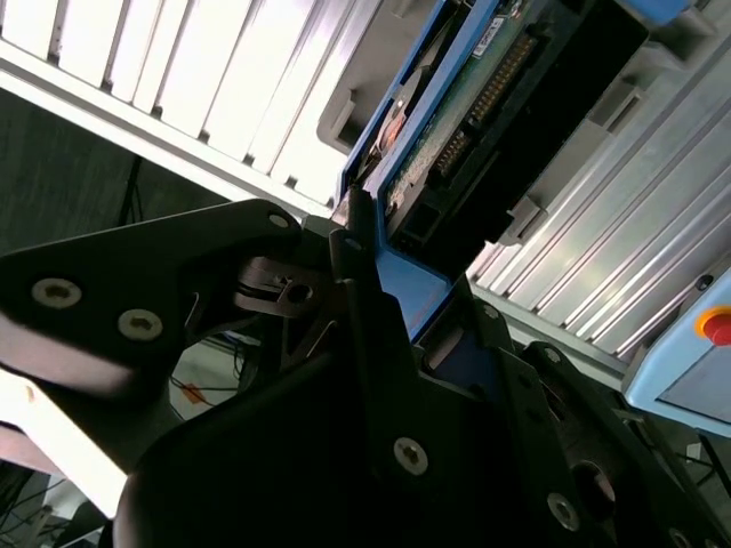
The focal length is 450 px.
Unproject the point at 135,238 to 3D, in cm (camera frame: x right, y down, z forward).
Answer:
(-4.3, -0.6, 8.4)

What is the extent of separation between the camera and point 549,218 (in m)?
0.412

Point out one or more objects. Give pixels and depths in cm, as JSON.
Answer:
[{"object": "disk", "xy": [503, 93], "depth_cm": 11.2}]

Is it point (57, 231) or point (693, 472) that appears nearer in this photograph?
point (57, 231)

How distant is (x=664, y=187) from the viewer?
1.304 ft

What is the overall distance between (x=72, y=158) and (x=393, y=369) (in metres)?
1.425

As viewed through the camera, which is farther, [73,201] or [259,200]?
[73,201]

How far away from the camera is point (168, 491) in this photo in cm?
5.3

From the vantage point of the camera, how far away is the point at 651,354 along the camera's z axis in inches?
17.69

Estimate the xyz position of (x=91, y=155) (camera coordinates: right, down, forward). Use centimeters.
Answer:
(-73.6, -31.2, 121.0)

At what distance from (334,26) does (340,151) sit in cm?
9.1

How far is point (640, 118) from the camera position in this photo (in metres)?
0.366

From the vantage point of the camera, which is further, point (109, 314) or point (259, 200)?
point (259, 200)

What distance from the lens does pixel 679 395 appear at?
1.573 ft

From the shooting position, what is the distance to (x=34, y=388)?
0.065 metres

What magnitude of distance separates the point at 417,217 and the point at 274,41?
0.891 feet

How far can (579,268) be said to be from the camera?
0.440 meters

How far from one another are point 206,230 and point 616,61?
0.101m
